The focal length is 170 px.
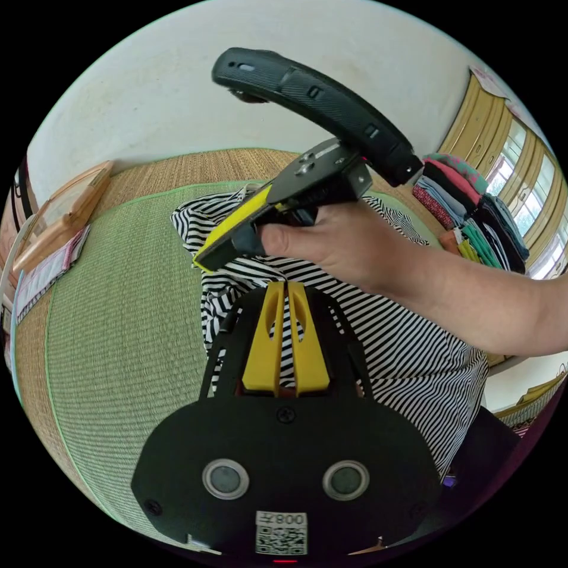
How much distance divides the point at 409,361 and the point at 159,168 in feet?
2.82

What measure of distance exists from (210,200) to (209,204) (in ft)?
0.06

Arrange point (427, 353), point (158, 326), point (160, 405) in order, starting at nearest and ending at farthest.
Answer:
point (160, 405) → point (158, 326) → point (427, 353)

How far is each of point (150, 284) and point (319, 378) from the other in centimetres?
27.3

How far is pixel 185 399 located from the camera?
15.2 centimetres

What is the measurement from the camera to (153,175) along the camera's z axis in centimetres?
36.4

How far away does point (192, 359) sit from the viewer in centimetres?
18.0

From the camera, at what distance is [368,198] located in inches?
19.84

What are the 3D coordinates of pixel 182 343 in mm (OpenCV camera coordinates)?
(-132, 76, 187)

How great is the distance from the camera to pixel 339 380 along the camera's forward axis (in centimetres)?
6.0

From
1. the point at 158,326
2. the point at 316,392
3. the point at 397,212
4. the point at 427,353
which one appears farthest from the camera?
the point at 397,212

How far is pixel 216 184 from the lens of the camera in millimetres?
378

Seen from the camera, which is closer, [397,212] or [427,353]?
[427,353]

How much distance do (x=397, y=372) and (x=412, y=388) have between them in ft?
0.15

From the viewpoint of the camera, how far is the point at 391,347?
0.24m

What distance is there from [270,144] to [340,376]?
84.5cm

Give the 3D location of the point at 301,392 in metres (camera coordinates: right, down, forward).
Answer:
(0.007, 0.044, 0.059)

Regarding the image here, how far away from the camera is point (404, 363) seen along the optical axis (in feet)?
0.76

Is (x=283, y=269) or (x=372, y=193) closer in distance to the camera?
(x=283, y=269)

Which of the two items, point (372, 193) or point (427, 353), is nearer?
point (427, 353)

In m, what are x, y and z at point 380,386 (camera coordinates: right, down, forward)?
(0.147, 0.154, 0.199)

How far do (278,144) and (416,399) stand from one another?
955 mm

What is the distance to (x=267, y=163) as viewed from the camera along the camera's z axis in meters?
0.51
